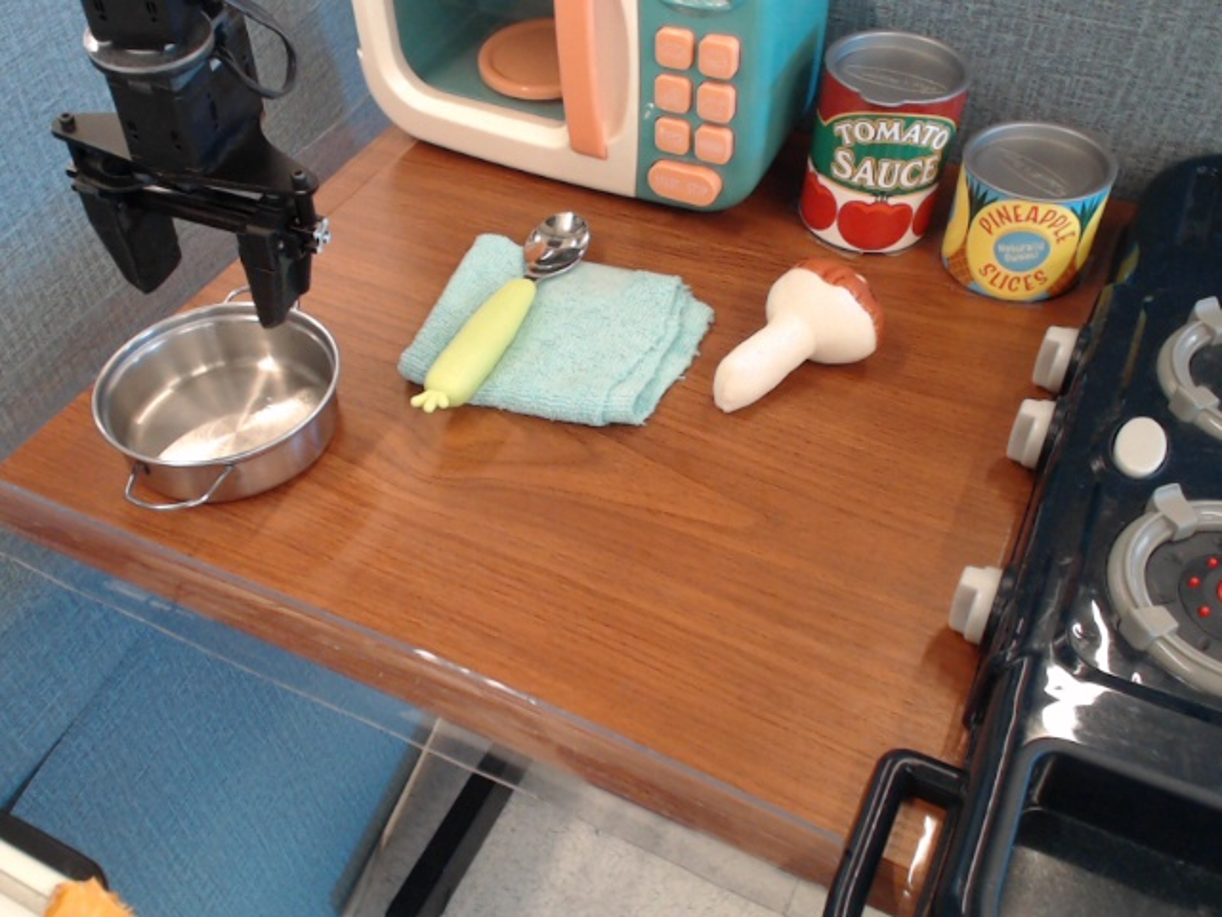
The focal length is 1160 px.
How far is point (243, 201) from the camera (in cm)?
42.3
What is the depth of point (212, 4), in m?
0.372
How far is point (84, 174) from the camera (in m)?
0.423
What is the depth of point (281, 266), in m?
0.420
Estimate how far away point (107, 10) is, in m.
0.358
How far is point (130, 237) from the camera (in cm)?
43.8
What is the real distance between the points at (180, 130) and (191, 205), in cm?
4.0
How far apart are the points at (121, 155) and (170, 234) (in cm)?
5.7
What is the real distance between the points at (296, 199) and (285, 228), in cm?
1.4
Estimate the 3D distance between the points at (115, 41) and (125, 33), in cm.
0.5
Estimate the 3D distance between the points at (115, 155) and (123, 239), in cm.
3.7
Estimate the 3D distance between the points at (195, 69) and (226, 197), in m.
0.059
